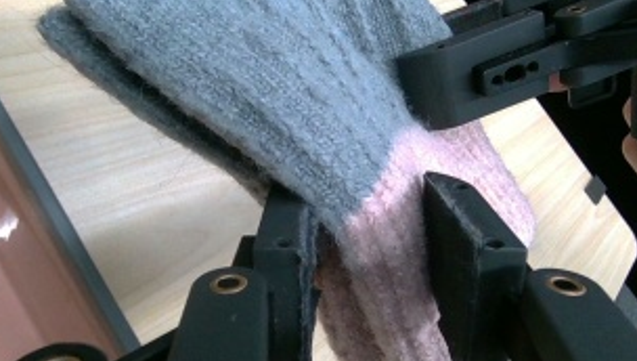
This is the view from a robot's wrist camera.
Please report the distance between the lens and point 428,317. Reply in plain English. In camera coordinates, point 428,317 has a depth of 95 mm.
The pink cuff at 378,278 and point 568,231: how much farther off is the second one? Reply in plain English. Along the optical axis, point 568,231 is offset behind the pink cuff at 378,278 by 353 mm.
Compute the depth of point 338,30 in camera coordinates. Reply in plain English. Looking through the camera, point 338,30 is about 127 mm away.
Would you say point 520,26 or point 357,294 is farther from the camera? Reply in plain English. Checking point 520,26 against point 357,294, the farther from the camera turns out to be point 520,26.
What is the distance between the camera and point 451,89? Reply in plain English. The camera is separated from point 451,89 by 124 mm.
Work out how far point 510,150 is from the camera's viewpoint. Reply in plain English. The distance between the lens and point 510,150 is 456 mm.
